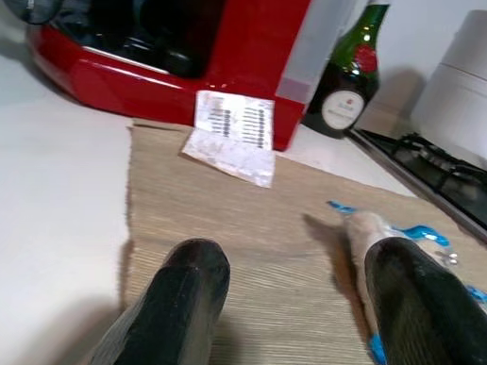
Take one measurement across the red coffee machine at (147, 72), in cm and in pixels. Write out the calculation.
Real size: about 24.4 cm
Endpoints: (44, 72), (321, 72)
Apparent size = 321 - 44 = 277 px
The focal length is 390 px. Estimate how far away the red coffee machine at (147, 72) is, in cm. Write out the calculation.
Distance from the camera = focal length * real size / apparent size = 390 * 24.4 / 277 = 34.4 cm
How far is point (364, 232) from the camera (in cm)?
23.3
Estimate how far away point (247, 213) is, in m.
0.251
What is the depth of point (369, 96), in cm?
53.7
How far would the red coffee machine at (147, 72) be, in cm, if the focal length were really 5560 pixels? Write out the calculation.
Distance from the camera = focal length * real size / apparent size = 5560 * 24.4 / 277 = 489.8 cm
